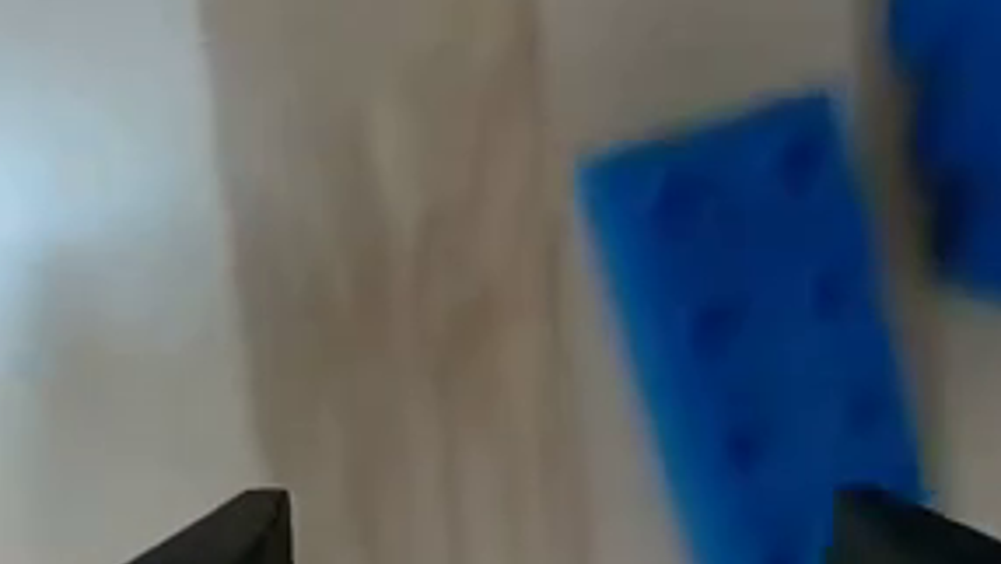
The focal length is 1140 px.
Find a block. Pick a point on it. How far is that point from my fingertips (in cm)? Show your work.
Where the fingertips would meet: pixel (556, 545), depth ≈ 11.0 cm
Block: pixel (726, 201), depth ≈ 14.2 cm
Forward = object depth − fingertip depth = 14.2 − 11.0 = 3.2 cm
Right of the fingertips ≈ 2.4 cm
Down from the fingertips ≈ -3.7 cm
Straight-line distance = √(forward² + right² + down²) = √(3.2² + 2.4² + (-3.7)²) = 5.4 cm
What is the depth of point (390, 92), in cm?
15.5
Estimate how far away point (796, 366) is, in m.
0.146
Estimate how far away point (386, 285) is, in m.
0.160
